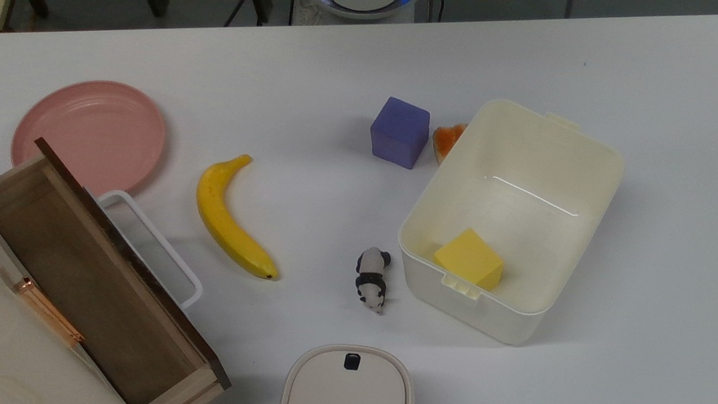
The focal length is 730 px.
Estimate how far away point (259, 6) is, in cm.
59.0
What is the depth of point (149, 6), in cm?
61.4
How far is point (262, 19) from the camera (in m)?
0.602
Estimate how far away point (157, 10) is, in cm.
61.2
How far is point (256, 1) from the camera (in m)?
0.586
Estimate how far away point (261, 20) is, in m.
0.603
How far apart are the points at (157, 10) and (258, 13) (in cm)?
8.9
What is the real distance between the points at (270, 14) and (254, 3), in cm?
1.6
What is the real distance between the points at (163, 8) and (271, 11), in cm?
9.9
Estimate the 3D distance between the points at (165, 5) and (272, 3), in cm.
9.8
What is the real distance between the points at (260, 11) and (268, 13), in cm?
0.8
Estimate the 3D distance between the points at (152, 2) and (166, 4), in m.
0.020
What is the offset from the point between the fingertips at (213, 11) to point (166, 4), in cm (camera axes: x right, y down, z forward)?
-4.2, -0.8, 0.5
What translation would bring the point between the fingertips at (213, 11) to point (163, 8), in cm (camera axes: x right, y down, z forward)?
-4.3, -0.4, 0.2
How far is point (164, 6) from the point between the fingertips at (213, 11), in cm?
4.3
